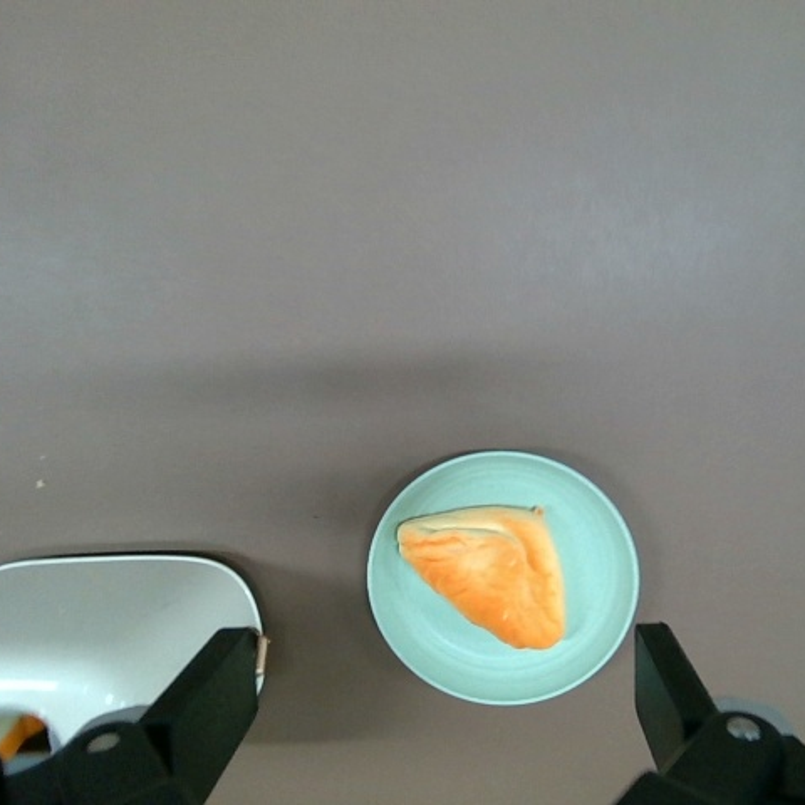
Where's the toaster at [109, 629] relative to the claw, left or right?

left

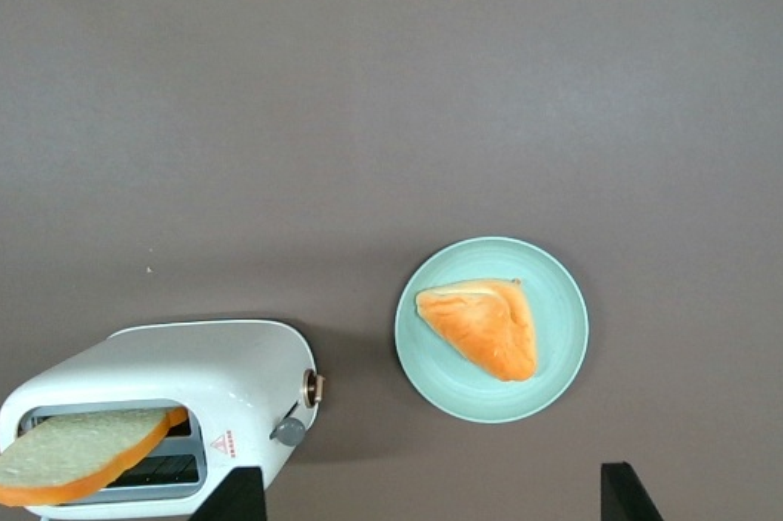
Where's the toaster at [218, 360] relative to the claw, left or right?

left

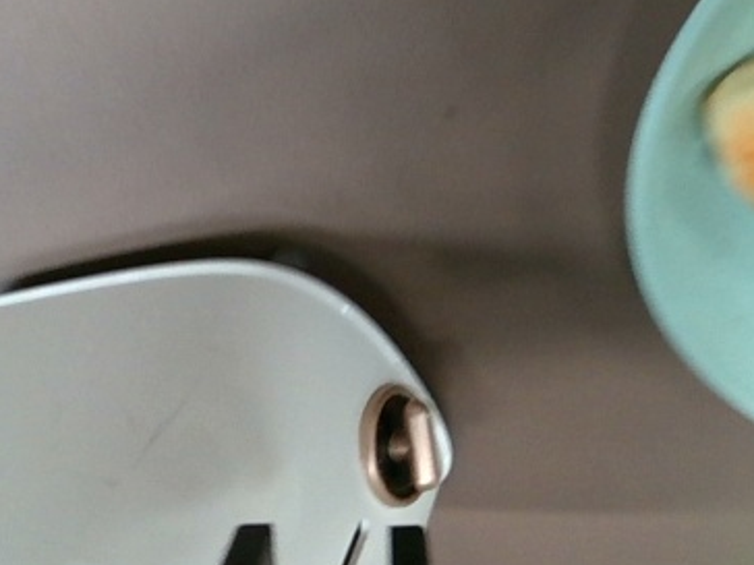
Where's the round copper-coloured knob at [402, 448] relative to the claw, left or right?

right

